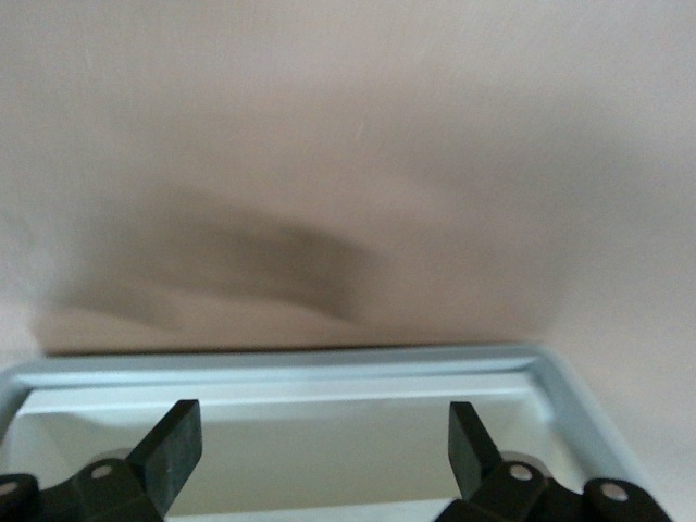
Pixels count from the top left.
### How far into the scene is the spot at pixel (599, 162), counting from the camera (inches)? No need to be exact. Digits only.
7

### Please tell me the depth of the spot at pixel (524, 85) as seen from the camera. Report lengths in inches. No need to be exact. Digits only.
6

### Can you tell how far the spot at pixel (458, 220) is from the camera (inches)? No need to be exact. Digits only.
7

